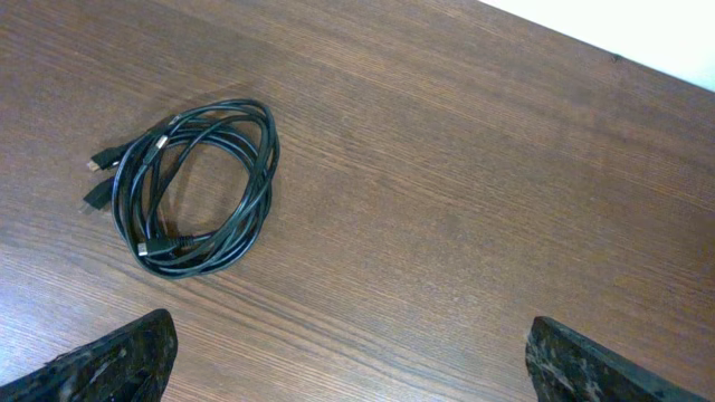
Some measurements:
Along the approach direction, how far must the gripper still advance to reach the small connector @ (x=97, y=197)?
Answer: ~0.226 m
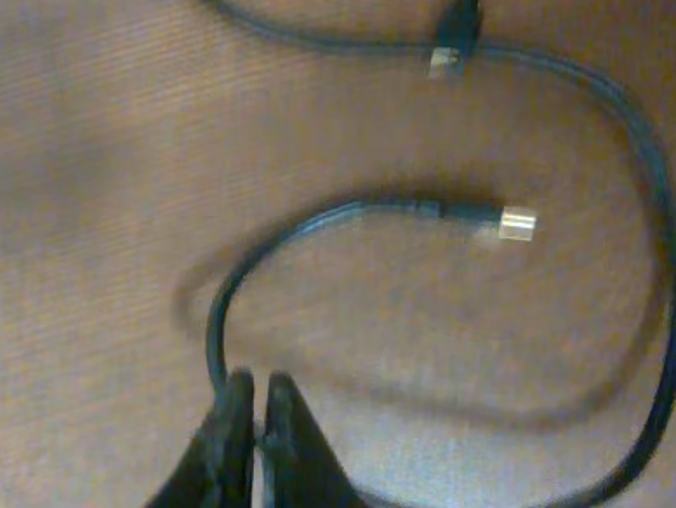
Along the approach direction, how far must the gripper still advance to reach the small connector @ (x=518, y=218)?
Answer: ~0.121 m
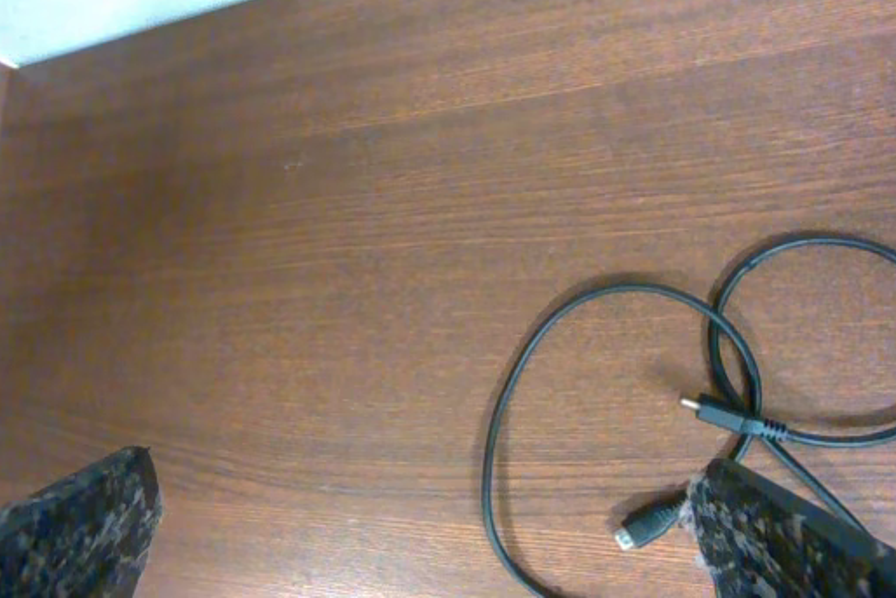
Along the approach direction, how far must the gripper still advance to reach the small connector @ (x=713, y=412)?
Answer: ~0.172 m
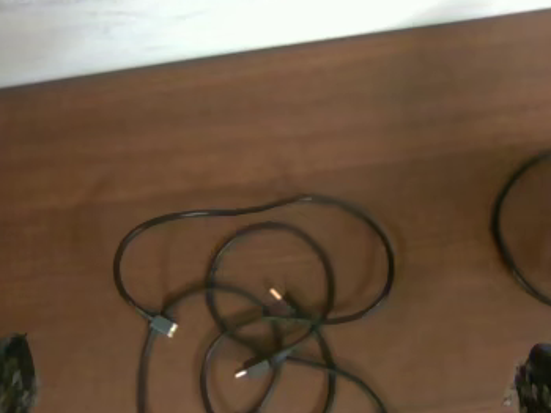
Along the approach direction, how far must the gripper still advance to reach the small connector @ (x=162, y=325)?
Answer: ~0.303 m
